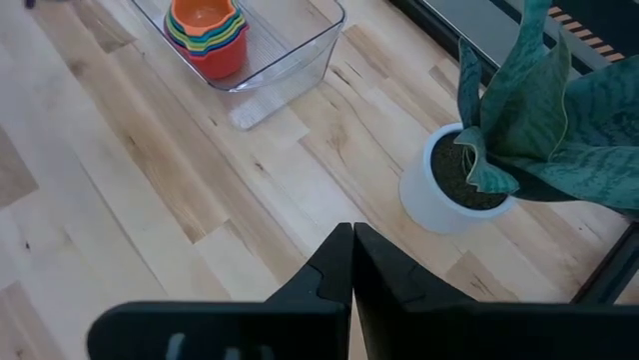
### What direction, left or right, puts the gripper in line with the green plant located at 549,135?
Right

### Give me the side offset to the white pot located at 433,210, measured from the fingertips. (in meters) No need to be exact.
0.09 m to the right

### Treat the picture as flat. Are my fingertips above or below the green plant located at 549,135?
Below

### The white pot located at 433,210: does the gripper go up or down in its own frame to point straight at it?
Down

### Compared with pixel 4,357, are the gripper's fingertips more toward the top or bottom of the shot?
Top

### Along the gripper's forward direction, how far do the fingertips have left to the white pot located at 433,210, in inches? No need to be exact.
Approximately 7 in

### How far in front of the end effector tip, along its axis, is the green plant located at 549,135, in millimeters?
Approximately 89 mm

